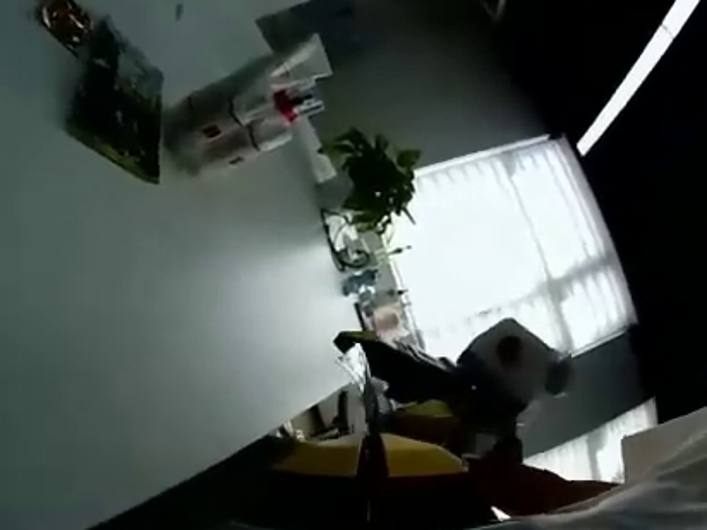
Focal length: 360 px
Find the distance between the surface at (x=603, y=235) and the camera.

About 2481mm

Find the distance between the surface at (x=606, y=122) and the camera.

About 1813mm

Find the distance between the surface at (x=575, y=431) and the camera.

About 2295mm

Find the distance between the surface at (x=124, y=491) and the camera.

About 150mm

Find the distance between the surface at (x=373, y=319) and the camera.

About 1505mm

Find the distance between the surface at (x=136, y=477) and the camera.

About 165mm

